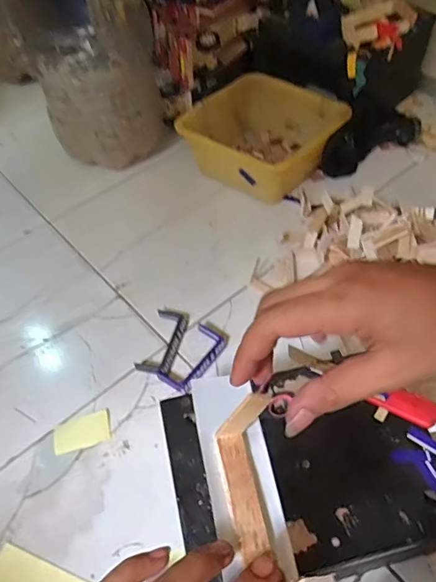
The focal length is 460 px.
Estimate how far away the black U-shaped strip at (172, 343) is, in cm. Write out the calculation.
Endpoints: (175, 309), (150, 373)
Real size ≈ 10.8 cm
Size in pixels = √((175 − 150)² + (373 − 309)²) = 69 px
Depth = focal length × real size / size in pixels = 460 × 10.8 / 69 = 72.0 cm
